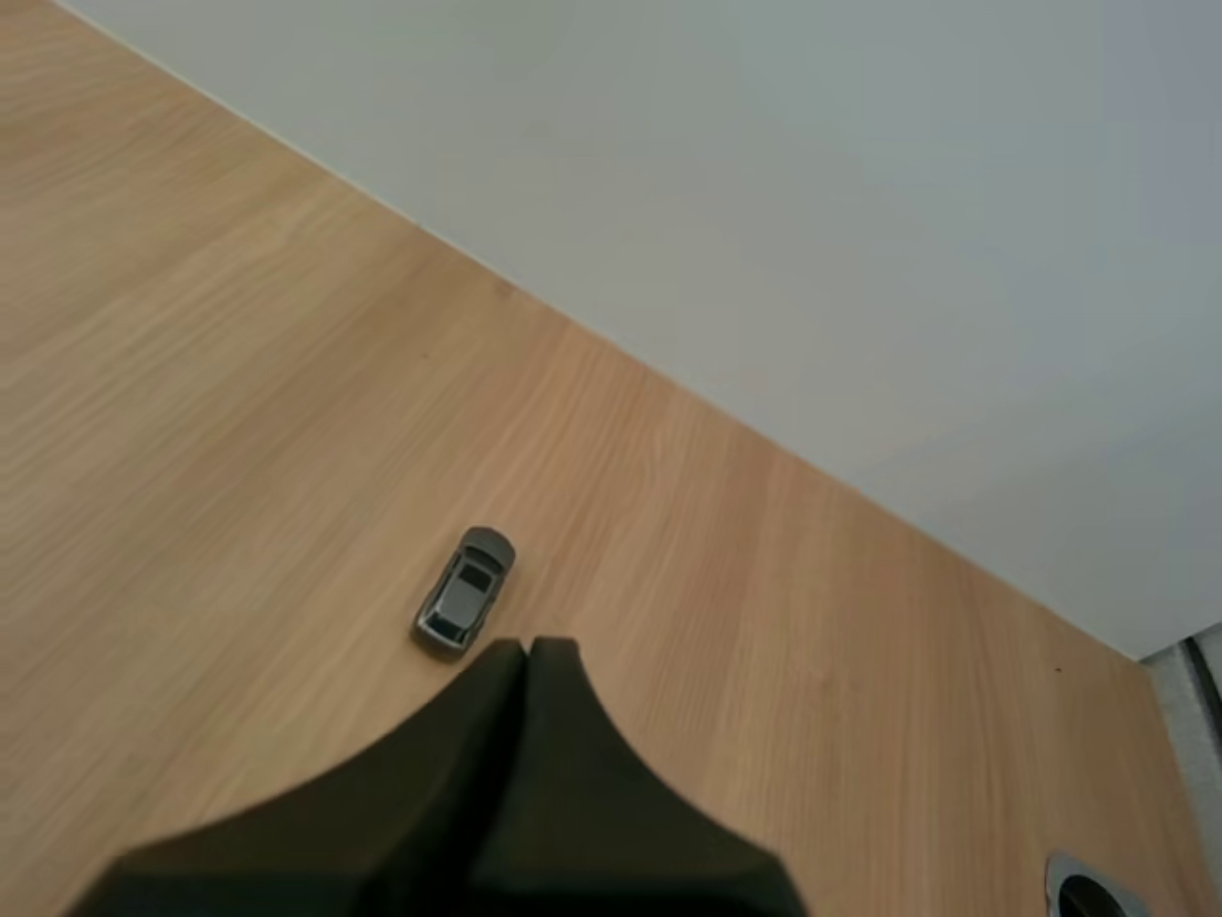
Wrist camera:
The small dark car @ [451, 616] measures 2.4cm across.
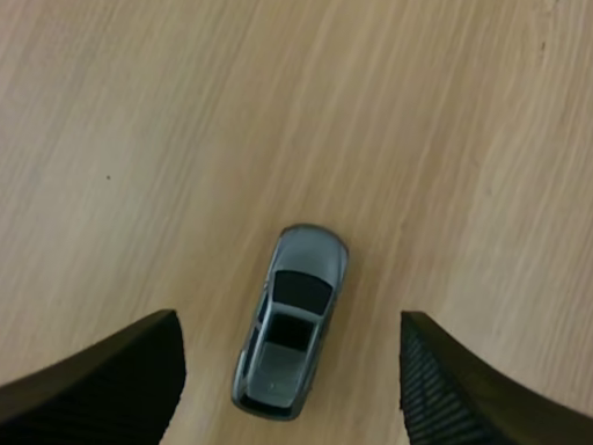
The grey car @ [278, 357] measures 2.5cm across.
